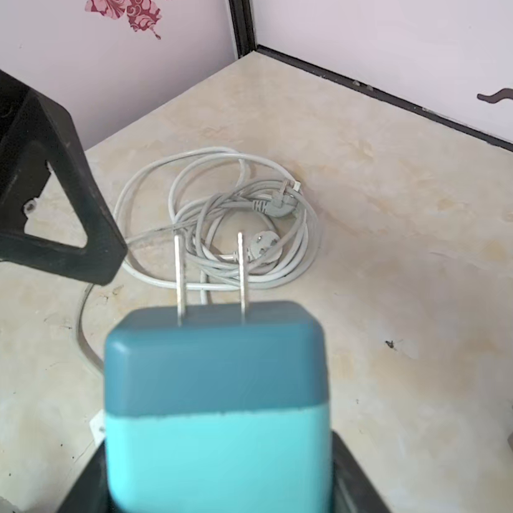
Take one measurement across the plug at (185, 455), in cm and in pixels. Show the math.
Physical span ≈ 4.0 cm
Opposite edges: (106, 460), (330, 446)
Apparent span = √((330 − 106)² + (460 − 446)²) = 224 px
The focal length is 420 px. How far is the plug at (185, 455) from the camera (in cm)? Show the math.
Distance = focal length × physical span ÷ apparent span = 420 × 4.0 ÷ 224 = 7.5 cm
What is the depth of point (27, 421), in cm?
40.2
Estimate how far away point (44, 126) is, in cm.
16.3
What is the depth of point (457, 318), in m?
0.381
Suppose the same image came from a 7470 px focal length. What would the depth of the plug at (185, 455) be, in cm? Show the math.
Distance = focal length × physical span ÷ apparent span = 7470 × 4.0 ÷ 224 = 133.4 cm
